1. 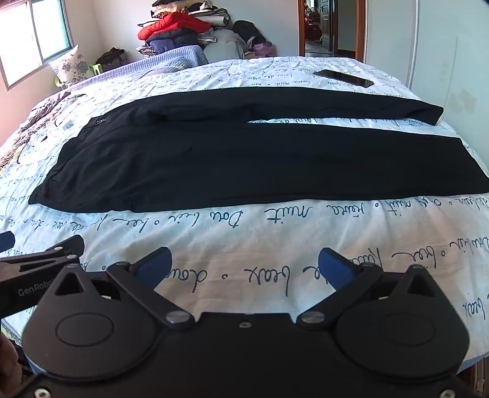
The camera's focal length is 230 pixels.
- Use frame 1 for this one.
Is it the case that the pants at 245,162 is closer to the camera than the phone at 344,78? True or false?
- true
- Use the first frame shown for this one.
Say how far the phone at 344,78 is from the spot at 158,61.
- 46.1 inches
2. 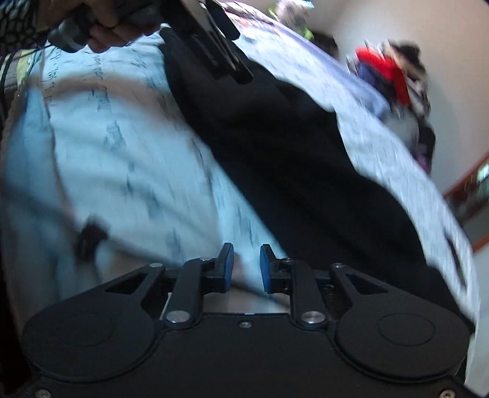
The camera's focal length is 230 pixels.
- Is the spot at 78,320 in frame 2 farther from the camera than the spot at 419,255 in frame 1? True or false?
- false
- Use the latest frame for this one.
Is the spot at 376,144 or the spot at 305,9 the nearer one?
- the spot at 376,144
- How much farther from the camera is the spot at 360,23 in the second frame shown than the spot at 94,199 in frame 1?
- 68.1 inches
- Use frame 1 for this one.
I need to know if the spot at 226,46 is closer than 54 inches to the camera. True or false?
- false
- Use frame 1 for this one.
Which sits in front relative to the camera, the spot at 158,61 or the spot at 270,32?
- the spot at 158,61
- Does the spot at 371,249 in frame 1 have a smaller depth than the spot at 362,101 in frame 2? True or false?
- true
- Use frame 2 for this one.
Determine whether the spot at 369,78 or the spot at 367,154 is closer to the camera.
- the spot at 367,154
